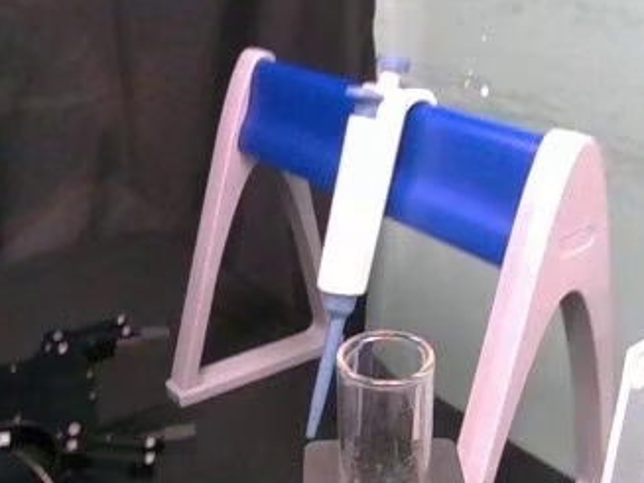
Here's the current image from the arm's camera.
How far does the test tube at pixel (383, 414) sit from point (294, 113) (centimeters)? 40.4 cm
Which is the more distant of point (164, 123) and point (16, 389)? point (164, 123)
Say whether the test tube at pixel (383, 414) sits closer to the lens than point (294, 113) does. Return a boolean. true
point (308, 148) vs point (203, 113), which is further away point (203, 113)
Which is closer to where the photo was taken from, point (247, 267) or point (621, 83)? point (621, 83)
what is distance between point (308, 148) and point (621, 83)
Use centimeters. 40.3 cm
